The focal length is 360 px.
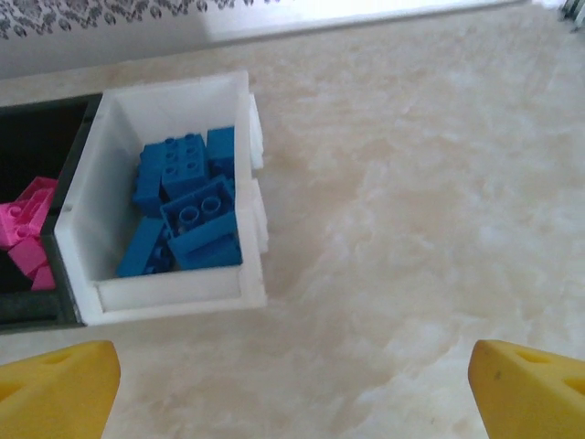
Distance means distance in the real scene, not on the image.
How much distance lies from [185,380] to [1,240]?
180mm

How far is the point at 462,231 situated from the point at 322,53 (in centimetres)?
28.0

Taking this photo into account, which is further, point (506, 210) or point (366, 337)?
point (506, 210)

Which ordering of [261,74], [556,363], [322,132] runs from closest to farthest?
1. [556,363]
2. [322,132]
3. [261,74]

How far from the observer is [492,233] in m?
0.273

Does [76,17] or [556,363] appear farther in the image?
[76,17]

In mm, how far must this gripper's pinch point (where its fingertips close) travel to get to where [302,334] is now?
156

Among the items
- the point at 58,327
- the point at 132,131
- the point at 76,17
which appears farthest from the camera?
the point at 76,17

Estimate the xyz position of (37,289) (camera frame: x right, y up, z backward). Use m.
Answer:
(-0.169, -0.044, -0.235)

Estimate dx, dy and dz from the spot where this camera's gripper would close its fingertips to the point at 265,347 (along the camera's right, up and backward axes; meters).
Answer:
(-0.019, -0.048, -0.149)

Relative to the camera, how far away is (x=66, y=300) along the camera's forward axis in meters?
0.227

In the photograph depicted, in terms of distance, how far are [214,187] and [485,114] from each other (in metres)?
0.272

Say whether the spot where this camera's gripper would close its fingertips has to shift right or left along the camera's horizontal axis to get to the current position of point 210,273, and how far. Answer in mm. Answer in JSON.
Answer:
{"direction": "left", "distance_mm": 52}

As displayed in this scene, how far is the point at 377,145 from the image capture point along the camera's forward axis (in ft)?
1.105

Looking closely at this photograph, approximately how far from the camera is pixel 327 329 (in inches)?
9.62

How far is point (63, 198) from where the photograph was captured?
23.0 centimetres

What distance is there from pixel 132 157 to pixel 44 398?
0.886 feet

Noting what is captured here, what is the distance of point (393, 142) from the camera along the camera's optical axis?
1.108 feet

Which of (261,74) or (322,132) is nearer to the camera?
(322,132)

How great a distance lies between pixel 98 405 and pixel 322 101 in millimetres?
353

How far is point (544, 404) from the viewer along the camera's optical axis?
6.8cm

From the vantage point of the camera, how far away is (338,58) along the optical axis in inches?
16.66

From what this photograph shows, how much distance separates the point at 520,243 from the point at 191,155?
10.06 inches

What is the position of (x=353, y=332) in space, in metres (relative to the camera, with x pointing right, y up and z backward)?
(0.041, -0.073, -0.241)

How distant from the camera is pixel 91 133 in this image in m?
0.265

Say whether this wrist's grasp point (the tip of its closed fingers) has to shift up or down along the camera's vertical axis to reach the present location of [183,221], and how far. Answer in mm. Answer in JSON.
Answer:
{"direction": "up", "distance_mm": 36}

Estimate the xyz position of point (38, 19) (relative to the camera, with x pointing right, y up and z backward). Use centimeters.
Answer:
(-32.0, 25.6, -44.9)
